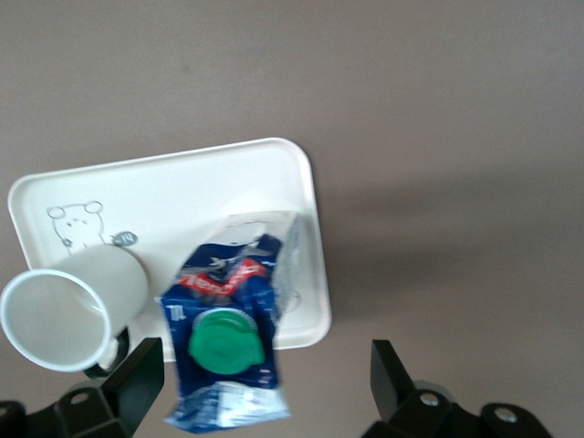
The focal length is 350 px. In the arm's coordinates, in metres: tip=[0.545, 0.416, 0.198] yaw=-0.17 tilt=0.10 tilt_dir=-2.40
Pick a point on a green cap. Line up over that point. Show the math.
Green cap: pixel (224, 342)
Going straight down, the gripper lands at: (274, 333)
Gap right in the image ~ -0.023 m
Gap up in the image ~ 0.000 m
Image right, in the arm's axes = (cos(yaw), sin(yaw)) = (cos(-0.17), sin(-0.17)) = (0.986, -0.169)
Image up, in the arm's axes = (-sin(yaw), cos(yaw)) = (0.169, 0.986)
Move = gap right * image right + gap up * image up = -0.023 * (0.986, -0.169) + 0.000 * (0.169, 0.986) = (-0.023, 0.004) m
New position = tip + move = (0.545, 0.416) + (-0.023, 0.004) = (0.522, 0.420) m
Length of the move = sqrt((-0.023)**2 + 0.004**2) = 0.023 m
Lined up before the move (within 0.02 m)? 0.023 >= 0.02, so no
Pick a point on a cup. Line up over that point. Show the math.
Cup: pixel (64, 310)
Going straight down, the gripper lands at: (274, 333)
Gap right in the image ~ -0.231 m
Gap up in the image ~ -0.065 m (measured parallel to the ground, though from here the point appears above the landing spot)
Image right, in the arm's axes = (cos(yaw), sin(yaw)) = (cos(-0.17), sin(-0.17)) = (0.986, -0.169)
Image up, in the arm's axes = (-sin(yaw), cos(yaw)) = (0.169, 0.986)
Move = gap right * image right + gap up * image up = -0.231 * (0.986, -0.169) + (-0.065) * (0.169, 0.986) = (-0.239, -0.025) m
New position = tip + move = (0.545, 0.416) + (-0.239, -0.025) = (0.306, 0.391) m
Length of the move = sqrt((-0.239)**2 + (-0.025)**2) = 0.240 m
Lined up before the move (within 0.02 m)? 0.240 >= 0.02, so no
